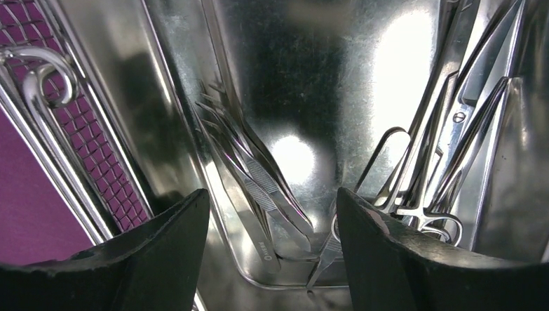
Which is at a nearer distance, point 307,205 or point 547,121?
point 547,121

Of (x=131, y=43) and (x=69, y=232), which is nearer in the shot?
(x=131, y=43)

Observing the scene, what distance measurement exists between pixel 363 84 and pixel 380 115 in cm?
1.7

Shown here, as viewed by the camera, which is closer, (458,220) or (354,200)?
(354,200)

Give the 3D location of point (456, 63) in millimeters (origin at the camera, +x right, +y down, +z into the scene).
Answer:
(75, -38, 123)

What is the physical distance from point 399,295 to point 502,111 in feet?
0.345

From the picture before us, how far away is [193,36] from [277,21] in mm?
37

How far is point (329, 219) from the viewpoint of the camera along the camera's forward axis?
17.3 cm

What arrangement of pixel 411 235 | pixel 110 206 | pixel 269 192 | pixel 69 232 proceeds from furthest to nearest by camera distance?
1. pixel 69 232
2. pixel 269 192
3. pixel 110 206
4. pixel 411 235

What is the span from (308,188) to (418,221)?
60 millimetres

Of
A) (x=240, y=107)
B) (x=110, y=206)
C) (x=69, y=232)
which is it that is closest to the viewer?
(x=110, y=206)

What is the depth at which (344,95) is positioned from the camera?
0.135 metres

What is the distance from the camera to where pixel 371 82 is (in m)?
0.131

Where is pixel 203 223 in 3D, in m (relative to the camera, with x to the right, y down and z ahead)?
(-0.031, 0.030, 0.134)

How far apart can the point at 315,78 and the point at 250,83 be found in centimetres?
2.9

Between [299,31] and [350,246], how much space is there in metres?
0.089

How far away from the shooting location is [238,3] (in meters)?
0.121

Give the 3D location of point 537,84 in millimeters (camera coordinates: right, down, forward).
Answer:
(103, -28, 117)

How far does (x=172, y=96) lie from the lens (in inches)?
5.67

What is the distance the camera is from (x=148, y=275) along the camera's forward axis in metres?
0.077

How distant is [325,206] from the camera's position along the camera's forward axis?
16.9 centimetres

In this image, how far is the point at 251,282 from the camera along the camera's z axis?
209 mm

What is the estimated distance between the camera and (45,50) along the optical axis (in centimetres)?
8.3
